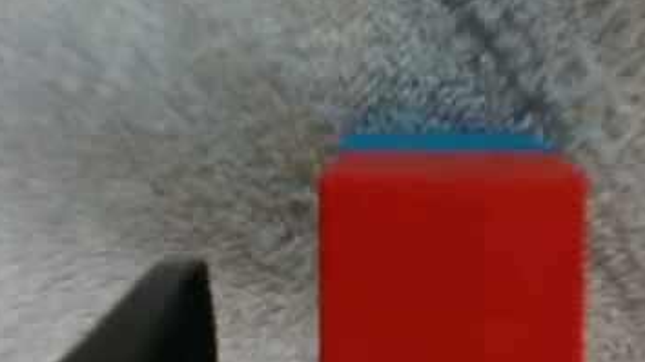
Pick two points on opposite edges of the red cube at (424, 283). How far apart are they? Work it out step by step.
Actual size ≈ 3.9 cm
Endpoints: (319, 283), (583, 283)
Size in pixels = 583 - 319 = 264 px
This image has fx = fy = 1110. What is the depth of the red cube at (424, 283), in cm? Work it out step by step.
Depth = focal length * actual size / size in pixels = 1110 * 3.9 / 264 = 16.4 cm
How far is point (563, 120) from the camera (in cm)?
23.7
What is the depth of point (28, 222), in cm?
24.6
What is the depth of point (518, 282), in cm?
16.3
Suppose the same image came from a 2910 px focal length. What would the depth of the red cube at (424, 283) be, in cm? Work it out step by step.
Depth = focal length * actual size / size in pixels = 2910 * 3.9 / 264 = 43.0 cm
